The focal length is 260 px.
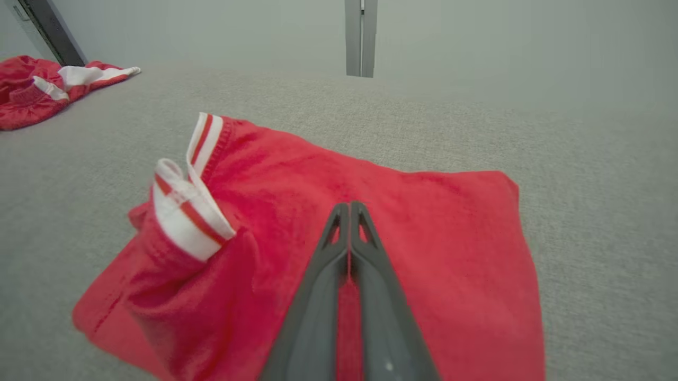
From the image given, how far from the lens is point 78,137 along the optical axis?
0.268m

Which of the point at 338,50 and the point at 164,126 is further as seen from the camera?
the point at 338,50

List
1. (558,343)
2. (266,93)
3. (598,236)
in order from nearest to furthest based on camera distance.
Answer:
(558,343) → (598,236) → (266,93)

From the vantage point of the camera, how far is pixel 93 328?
0.409 feet

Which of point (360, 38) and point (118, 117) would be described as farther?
point (360, 38)

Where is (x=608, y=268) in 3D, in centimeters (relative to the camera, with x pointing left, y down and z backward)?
(-15.8, 4.6, -14.5)

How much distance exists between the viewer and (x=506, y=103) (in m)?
0.295

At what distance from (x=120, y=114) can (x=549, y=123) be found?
18.68 inches

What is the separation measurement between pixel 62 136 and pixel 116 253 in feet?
0.704

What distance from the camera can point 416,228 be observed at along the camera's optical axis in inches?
5.88

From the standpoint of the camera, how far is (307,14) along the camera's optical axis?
0.632 m

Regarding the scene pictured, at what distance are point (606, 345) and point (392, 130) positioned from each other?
20.0 centimetres

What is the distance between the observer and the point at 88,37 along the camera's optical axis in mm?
840

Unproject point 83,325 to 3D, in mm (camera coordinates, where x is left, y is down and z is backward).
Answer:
(128, 69, -125)

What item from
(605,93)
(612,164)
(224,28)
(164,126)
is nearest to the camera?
(612,164)

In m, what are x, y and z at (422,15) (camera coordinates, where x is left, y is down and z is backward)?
(-0.187, -0.384, -0.567)

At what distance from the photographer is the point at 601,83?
0.549 meters

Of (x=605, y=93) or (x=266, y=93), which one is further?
(x=605, y=93)

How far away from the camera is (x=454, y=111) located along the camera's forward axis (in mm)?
277

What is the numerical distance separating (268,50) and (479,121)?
0.654m

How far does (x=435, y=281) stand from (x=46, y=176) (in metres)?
0.335

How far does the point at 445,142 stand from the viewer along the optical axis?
0.233 meters

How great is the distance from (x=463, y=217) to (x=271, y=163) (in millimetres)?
122
